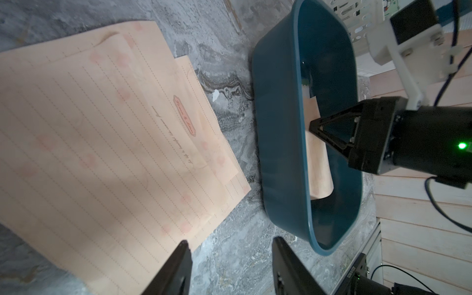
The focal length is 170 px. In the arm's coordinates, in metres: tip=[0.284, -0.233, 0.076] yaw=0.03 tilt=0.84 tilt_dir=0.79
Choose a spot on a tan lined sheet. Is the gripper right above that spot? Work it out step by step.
Tan lined sheet: at (97, 179)
Where the gripper would land: (188, 218)
Offset right in the image ≈ -0.062 m
Offset up in the image ≈ 0.035 m
Image right, in the arm's axes = (cos(yaw), sin(yaw)) = (cos(0.03), sin(0.03)) = (1.000, 0.030)
Image up, in the arm's axes = (-sin(yaw), cos(yaw)) = (-0.030, 1.000)
Move = offset right × image right + offset up × image up = -0.062 × (1.000, 0.030) + 0.035 × (-0.030, 1.000) = (-0.063, 0.033) m
Target = tip + move = (0.284, -0.233) + (-0.063, 0.033) = (0.221, -0.200) m
Length of the move = √((-0.063)² + 0.033²) = 0.071 m
Lined up (within 0.02 m)? 0.071 ≥ 0.02, so no
